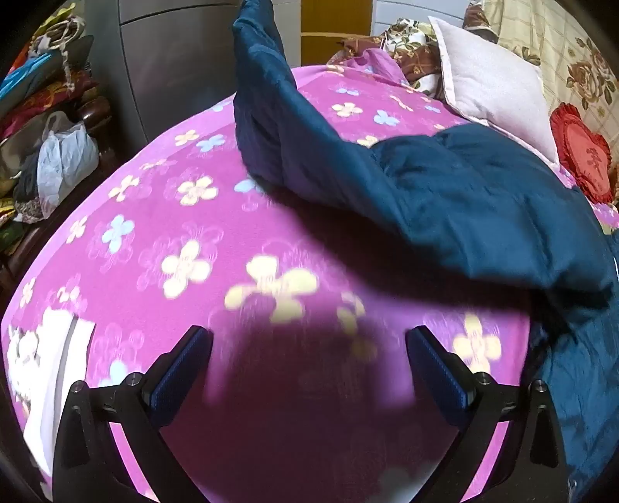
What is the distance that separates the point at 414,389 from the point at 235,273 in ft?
0.37

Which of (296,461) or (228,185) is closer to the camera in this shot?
(296,461)

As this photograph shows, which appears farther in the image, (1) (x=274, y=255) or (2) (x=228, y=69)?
(2) (x=228, y=69)

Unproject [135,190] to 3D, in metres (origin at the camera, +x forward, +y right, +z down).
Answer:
(0.175, -0.166, -0.066)

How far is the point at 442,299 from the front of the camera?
123 mm

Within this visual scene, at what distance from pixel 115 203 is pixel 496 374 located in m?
0.33

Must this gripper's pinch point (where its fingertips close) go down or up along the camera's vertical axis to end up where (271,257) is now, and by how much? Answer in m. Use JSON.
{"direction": "up", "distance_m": 0.036}

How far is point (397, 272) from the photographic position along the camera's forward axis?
13.2cm

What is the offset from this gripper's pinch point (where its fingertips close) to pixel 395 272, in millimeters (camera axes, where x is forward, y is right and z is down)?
(2, 50, -27)

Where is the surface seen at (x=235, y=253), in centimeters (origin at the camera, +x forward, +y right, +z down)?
(13.8, -4.5, -0.4)

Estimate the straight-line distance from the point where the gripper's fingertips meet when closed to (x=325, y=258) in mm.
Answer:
37

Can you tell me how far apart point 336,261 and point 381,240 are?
0.03m

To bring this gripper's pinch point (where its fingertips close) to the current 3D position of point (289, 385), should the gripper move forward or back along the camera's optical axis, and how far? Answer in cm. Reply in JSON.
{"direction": "back", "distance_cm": 3.2}

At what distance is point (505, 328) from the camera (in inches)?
4.33

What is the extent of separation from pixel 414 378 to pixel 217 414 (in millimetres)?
96

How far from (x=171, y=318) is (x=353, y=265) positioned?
0.354 ft

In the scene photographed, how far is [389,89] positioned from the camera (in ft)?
1.01

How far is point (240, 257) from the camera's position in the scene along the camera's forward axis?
0.448ft

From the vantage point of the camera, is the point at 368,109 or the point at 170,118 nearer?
the point at 368,109

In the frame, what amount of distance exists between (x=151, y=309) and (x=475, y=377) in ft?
0.53

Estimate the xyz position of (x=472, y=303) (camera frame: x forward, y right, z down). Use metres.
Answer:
(0.121, 0.101, 0.027)

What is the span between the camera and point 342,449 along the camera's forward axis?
81 mm

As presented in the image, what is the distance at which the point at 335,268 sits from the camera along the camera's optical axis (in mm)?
134

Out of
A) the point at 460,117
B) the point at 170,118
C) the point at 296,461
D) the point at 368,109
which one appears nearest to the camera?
the point at 296,461

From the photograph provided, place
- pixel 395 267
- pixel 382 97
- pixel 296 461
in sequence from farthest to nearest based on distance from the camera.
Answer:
pixel 382 97
pixel 395 267
pixel 296 461

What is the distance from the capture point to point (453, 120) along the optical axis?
0.984ft

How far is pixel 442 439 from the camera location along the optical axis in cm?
7.9
